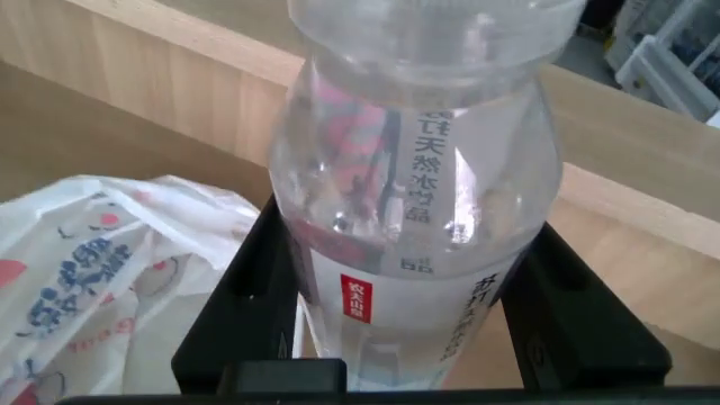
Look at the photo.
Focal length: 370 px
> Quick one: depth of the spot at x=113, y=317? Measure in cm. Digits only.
32.7
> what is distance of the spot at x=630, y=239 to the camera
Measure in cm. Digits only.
43.2
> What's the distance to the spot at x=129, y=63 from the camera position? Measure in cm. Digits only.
45.8
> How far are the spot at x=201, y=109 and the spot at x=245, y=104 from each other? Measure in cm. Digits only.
6.9
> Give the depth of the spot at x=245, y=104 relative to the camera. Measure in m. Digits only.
0.450
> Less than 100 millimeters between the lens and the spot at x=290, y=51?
No.
